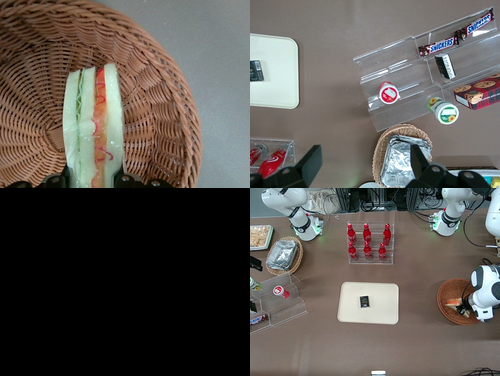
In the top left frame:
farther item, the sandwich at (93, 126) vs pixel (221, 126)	pixel (221, 126)
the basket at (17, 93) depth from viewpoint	0.211 m
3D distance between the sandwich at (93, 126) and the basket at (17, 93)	0.132 m
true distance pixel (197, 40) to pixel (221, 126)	0.109 m
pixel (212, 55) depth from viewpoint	0.218 m
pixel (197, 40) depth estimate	0.215 m
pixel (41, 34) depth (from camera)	0.188 m
